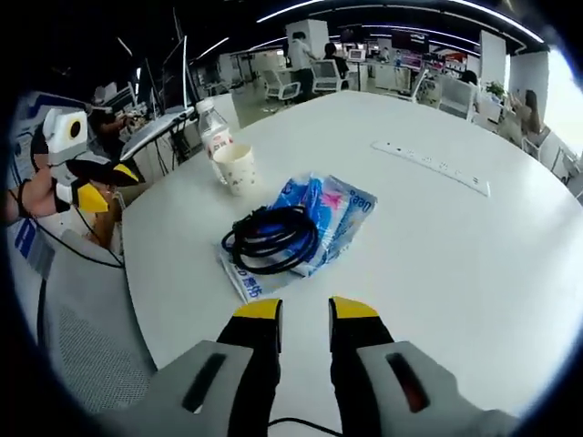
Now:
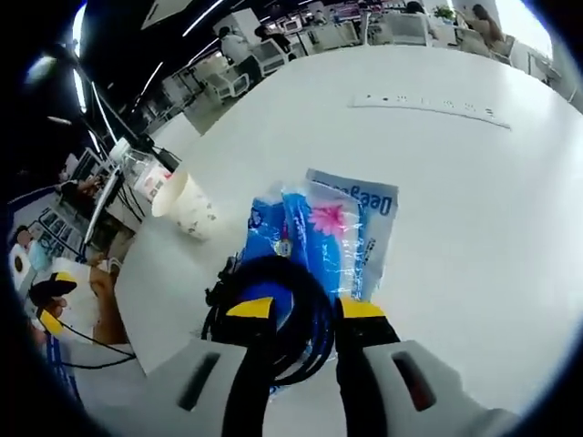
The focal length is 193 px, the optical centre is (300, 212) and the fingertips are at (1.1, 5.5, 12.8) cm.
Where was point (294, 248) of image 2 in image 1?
[306, 207]
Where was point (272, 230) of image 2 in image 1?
[295, 198]
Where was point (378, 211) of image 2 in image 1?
[361, 209]
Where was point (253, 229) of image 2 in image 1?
[283, 195]
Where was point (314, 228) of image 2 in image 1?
[321, 201]
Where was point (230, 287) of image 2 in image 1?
[255, 222]
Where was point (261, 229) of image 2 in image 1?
[289, 196]
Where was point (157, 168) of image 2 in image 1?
[226, 132]
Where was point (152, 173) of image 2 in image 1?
[222, 133]
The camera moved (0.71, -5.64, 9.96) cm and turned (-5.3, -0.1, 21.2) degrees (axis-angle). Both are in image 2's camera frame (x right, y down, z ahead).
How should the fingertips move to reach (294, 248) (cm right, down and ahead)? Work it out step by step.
Same point in image 1: (306, 207)
Lens distortion: small
Without the rotation = (306, 207) rotated by (5.3, 0.1, -21.2) degrees = (301, 188)
Shift in y = 188 − 248 = -60 px
Pixels from centre = 188 − 212 = -24 px
Depth = (focal length × move down − pixels from centre × move ahead) ÷ shift = (193 × (-5.64) − (-24) × 9.96) ÷ (-60) = (-1088.52 − (-239.04)) ÷ (-60) = -849.48 ÷ (-60) = 14.2 cm
Right of the camera = (x − centre x) × depth ÷ focal length = (294 − 300) × 14.2 ÷ 193 = -0.4 cm
Down from the camera = (y − centre y) × depth ÷ focal length = (248 − 212) × 14.2 ÷ 193 = 2.6 cm
Offset = (right, down, depth) − fingertips = (-0.4, 2.6, 14.2) − (1.1, 5.5, 12.8) = (-1.5, -2.9, 1.4) cm
If I closed now, would that point be between the fingertips? no
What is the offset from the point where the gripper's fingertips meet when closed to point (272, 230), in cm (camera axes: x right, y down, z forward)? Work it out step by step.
Same point in image 1: (295, 198)
Lens distortion: small
Without the rotation = (295, 198) rotated by (5.3, 0.1, -21.2) degrees = (287, 183)
Shift in y = 183 − 230 = -47 px
Pixels from centre = 183 − 212 = -29 px
Depth = (focal length × move down − pixels from centre × move ahead) ÷ shift = (193 × (-5.64) − (-29) × 9.96) ÷ (-47) = (-1088.52 − (-288.84)) ÷ (-47) = -799.68 ÷ (-47) = 17.0 cm
Right of the camera = (x − centre x) × depth ÷ focal length = (272 − 300) × 17.0 ÷ 193 = -2.5 cm
Down from the camera = (y − centre y) × depth ÷ focal length = (230 − 212) × 17.0 ÷ 193 = 1.6 cm
Offset = (right, down, depth) − fingertips = (-2.5, 1.6, 17.0) − (1.1, 5.5, 12.8) = (-3.6, -3.9, 4.2) cm
If I closed now, would that point be between the fingertips? no
